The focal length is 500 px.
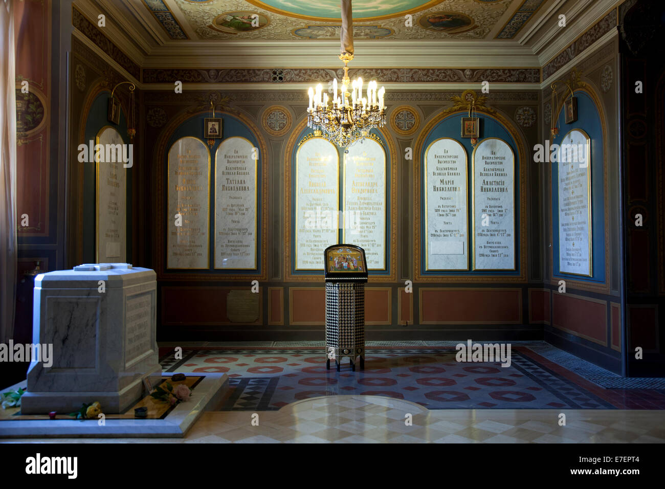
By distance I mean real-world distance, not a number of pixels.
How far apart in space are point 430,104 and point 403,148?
29.7 inches

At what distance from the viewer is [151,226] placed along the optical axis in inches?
287

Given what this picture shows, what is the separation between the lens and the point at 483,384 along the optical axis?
16.1ft

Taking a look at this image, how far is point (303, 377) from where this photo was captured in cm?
523

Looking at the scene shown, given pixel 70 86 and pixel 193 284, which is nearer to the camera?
pixel 70 86

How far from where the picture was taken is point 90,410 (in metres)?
3.42

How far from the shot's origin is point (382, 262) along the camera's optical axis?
289 inches

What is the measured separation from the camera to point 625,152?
5.32m

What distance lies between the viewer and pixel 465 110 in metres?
7.36

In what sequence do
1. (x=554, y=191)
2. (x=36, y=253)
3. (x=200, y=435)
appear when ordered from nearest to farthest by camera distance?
(x=200, y=435), (x=36, y=253), (x=554, y=191)

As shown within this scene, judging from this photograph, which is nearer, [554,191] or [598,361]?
[598,361]

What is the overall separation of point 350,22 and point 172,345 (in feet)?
15.7

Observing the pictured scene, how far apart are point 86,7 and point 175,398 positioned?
4417 millimetres

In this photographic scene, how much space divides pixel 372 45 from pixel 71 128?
13.6 ft

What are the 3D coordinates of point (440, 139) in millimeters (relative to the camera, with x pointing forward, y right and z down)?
(7340, 1576, -1532)

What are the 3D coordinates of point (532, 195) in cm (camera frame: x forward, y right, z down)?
(732, 290, -71)

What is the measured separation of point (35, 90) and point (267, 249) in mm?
3473

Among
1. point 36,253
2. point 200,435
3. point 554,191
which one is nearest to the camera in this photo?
point 200,435

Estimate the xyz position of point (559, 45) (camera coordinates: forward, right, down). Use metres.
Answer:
(6.67, 3.01, -2.63)

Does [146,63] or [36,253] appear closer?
[36,253]

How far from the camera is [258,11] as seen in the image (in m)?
6.20

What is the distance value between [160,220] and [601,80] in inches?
235
